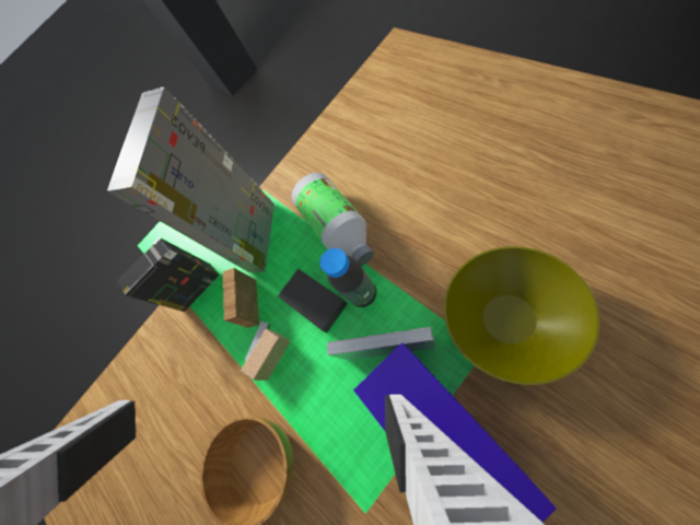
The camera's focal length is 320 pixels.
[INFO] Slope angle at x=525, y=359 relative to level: 45°
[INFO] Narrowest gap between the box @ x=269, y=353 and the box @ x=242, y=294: 36 mm
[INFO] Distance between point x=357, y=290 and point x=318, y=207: 144 mm
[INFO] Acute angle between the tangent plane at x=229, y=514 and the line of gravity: 10°
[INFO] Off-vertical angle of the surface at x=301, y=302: 90°
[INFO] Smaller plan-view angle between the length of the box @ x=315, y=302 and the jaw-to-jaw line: 38°
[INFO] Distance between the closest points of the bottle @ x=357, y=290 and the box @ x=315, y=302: 5 mm
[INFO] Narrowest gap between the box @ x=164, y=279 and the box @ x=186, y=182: 57 mm
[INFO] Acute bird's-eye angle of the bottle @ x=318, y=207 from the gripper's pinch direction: 57°
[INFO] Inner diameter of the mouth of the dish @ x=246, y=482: 111 mm
